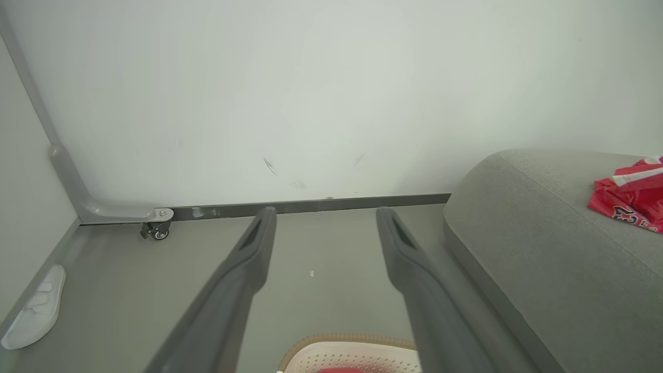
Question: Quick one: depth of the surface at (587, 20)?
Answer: 63.7cm

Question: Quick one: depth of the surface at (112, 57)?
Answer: 45.9cm

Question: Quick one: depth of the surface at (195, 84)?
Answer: 52.4cm

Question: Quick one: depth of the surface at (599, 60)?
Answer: 72.8cm

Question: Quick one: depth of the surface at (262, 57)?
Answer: 52.7cm

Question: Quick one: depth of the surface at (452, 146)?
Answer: 80.5cm

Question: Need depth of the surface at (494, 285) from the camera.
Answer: 56.0cm

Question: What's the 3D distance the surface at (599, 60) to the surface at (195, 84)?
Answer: 114.7cm

